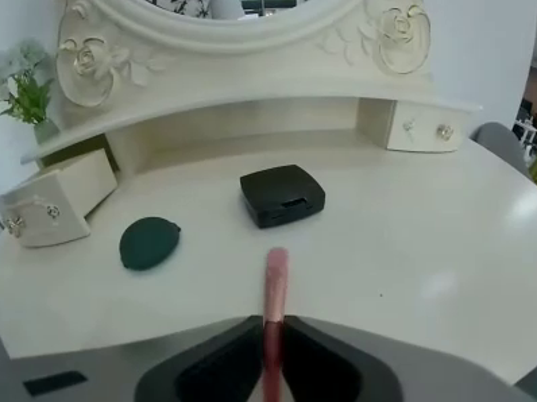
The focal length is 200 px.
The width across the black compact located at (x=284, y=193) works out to 6.7 cm.
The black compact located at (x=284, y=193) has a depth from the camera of 17.3 cm.
